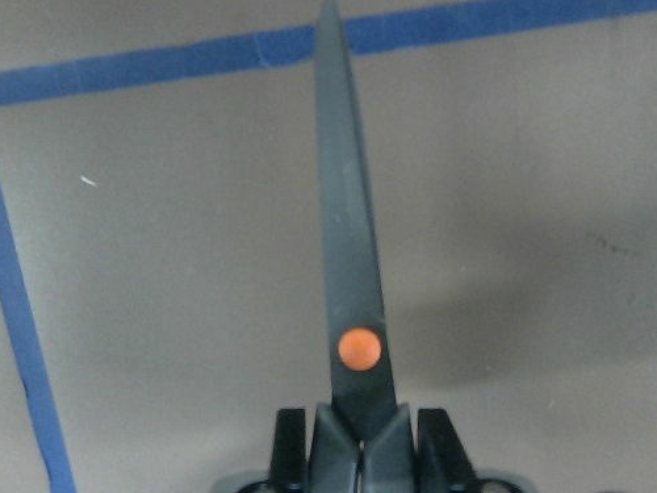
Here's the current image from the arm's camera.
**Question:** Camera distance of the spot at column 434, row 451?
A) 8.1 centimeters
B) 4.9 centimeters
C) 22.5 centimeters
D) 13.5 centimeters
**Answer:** D

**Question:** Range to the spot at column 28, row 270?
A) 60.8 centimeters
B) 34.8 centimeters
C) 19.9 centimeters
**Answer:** C

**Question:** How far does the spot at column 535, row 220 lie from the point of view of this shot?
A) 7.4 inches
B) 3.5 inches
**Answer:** A

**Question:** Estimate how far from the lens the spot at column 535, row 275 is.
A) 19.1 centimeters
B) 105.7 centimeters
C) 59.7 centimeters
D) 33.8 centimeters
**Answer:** A

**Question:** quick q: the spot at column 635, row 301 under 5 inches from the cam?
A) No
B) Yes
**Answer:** A

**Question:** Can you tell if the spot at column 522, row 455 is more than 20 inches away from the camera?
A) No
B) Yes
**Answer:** A

